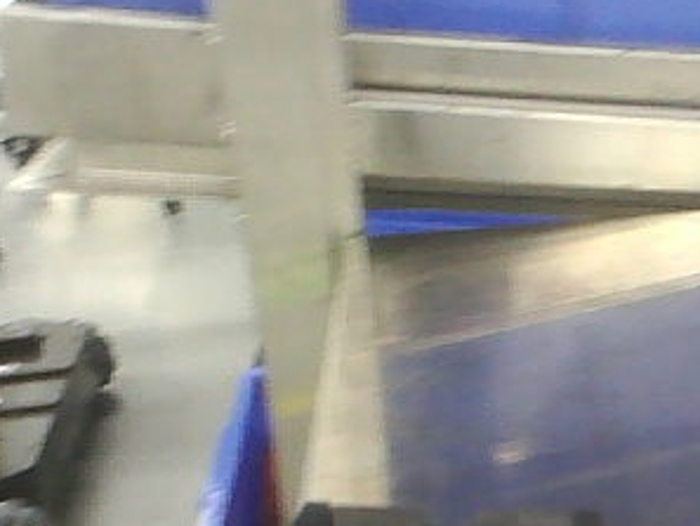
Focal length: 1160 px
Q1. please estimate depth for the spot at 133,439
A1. It's about 172.8 cm away.

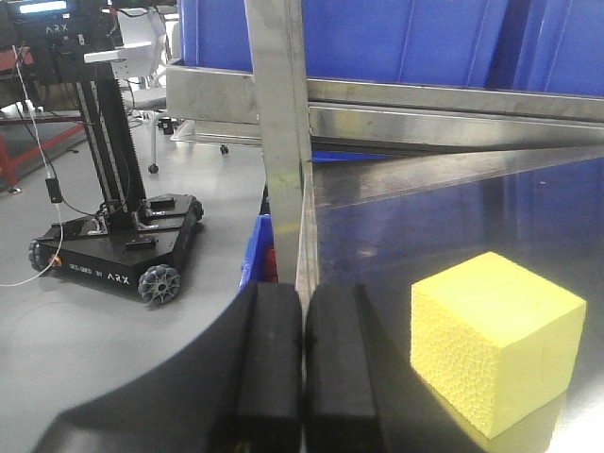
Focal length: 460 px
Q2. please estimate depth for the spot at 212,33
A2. It's about 65.1 cm away.

